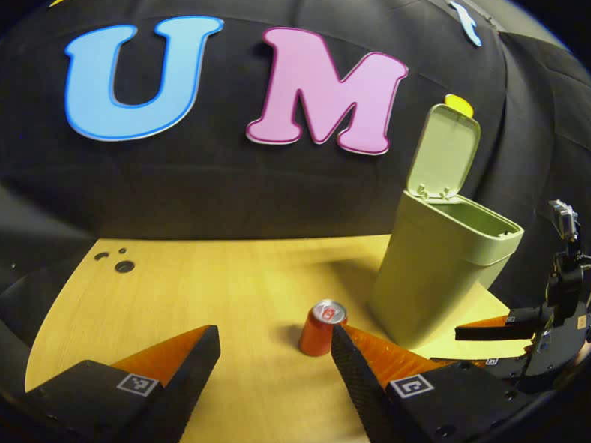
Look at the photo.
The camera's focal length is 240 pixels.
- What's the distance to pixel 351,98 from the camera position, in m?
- Pixel 351,98 lies at roughly 0.46 meters from the camera.
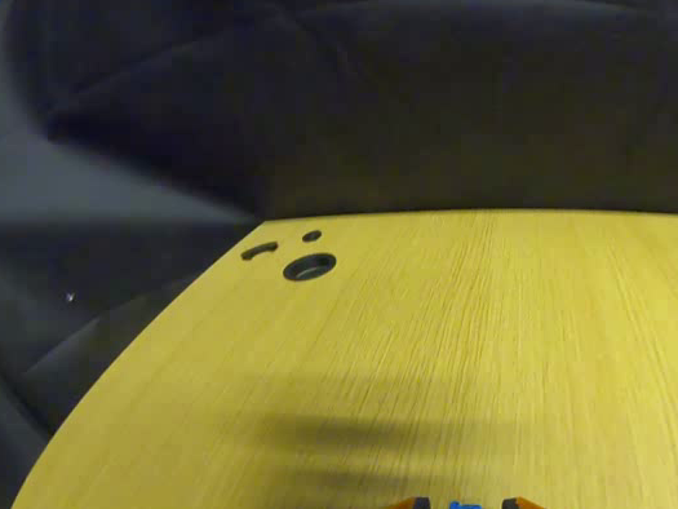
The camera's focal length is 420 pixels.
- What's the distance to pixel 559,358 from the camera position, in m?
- Pixel 559,358 lies at roughly 0.21 meters from the camera.
